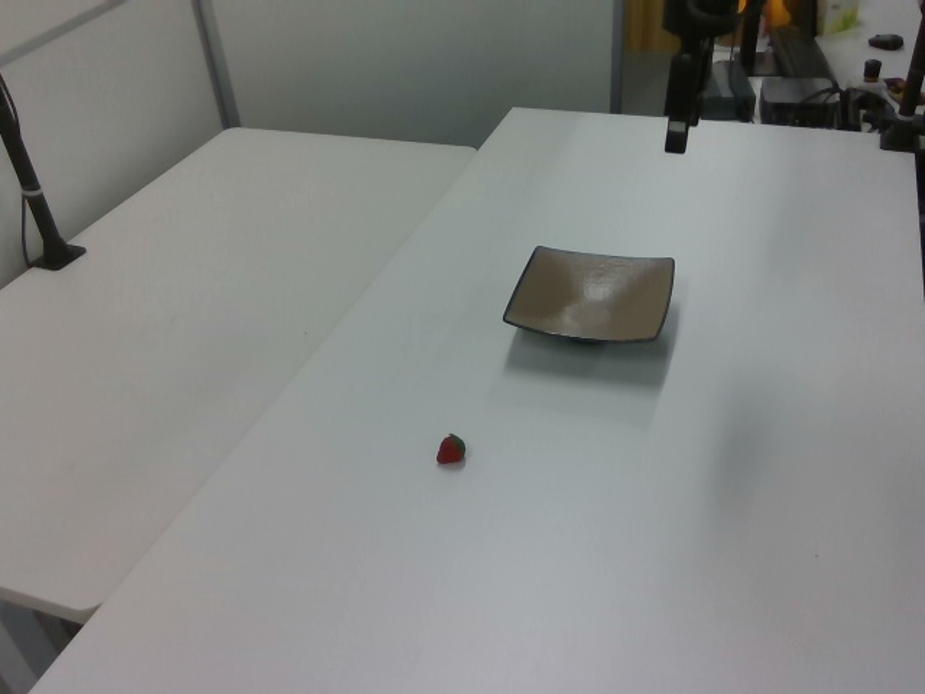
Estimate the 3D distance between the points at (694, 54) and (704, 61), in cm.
2.2
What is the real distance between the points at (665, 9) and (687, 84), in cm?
8.6
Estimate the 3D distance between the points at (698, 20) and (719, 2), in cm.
2.5
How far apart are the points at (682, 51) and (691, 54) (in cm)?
0.9
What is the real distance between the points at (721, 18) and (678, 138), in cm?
12.2
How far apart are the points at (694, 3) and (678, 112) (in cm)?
10.3
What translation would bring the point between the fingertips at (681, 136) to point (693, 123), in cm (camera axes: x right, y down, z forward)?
2.1, -2.2, 3.2
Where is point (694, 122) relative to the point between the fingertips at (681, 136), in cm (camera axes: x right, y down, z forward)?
2.2, -2.4, 3.0
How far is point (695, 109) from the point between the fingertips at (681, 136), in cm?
4.8
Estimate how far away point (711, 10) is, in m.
0.87
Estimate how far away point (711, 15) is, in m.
0.87
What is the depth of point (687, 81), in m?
0.87
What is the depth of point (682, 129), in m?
0.91
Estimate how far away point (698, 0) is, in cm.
86.7
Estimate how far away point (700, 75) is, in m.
0.91
